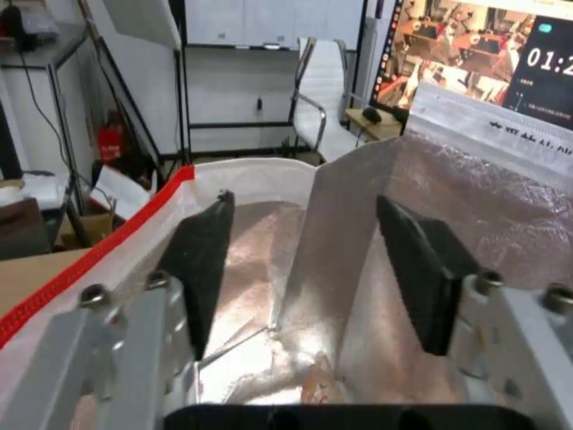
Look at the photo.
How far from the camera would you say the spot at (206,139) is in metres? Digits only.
2.74
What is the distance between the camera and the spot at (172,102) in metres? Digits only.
2.53
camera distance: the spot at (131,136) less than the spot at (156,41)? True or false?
False
